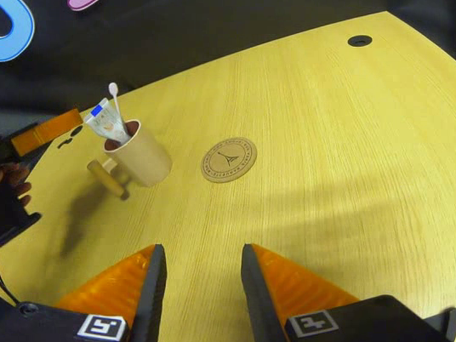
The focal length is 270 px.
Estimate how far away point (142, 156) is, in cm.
41.0
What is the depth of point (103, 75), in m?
0.77
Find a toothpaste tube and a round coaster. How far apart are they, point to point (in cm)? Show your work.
Toothpaste tube: pixel (103, 119), depth ≈ 37.5 cm
Round coaster: pixel (231, 157), depth ≈ 39.5 cm
Gap in the image plane ≈ 19.5 cm
Depth gap = 39.5 − 37.5 = 2.0 cm
Total distance = √(gap in the image plane² + depth gap²) = √(19.5² + 2.0²) = 19.6 cm
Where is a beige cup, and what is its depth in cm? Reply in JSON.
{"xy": [145, 159], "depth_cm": 41.3}
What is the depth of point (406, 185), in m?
0.22
